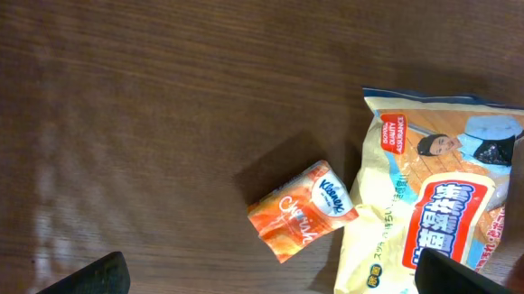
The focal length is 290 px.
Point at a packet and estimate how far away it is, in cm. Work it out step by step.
Position in the image: (431, 185)
Opposite edges: (352, 201), (503, 227)
Size in the image = √((503 − 352)² + (227 − 201)²) = 153 px
Real size ≈ 11.8 cm
Depth = focal length × real size ÷ size in the image = 290 × 11.8 ÷ 153 = 22.4 cm
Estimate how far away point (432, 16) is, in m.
0.231
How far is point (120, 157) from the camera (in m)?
0.242
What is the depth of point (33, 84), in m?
0.227
